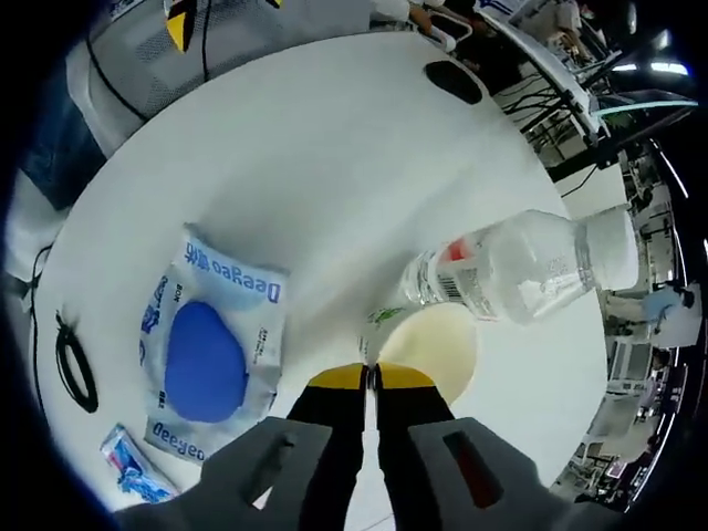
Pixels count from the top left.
Prompt: Compute the depth of the black mouse at pixel (453, 80) in camera coordinates. Report lengths in cm. Just the number.
Response: 26.6

Prompt: At what distance from the camera does the cup at pixel (434, 343) appear? Report lengths in cm. Just the number.
Response: 11.3

Prompt: Estimate depth: the bottle at pixel (520, 269). Report lengths in cm. Just the number.
Response: 8.9

Prompt: is the spot at (195, 394) behind the spot at (297, 92) depth-wise
Write 1 for yes and 0 for no.
Response: 0

Prompt: i need the depth for the spot at (207, 256)
Report lengths in cm. Just the number.
Response: 14.3

Prompt: How far does the spot at (440, 365) lie from the point of view of this shot? Report lengths in cm. Just the number.
Response: 11.4

Prompt: So how far away from us is the spot at (295, 262) in this picture? Report lengths in cm. Just the number.
Response: 18.2

Prompt: Please report the distance between the lens and the spot at (201, 92). Report lengths in cm. Just the number.
Response: 17.3

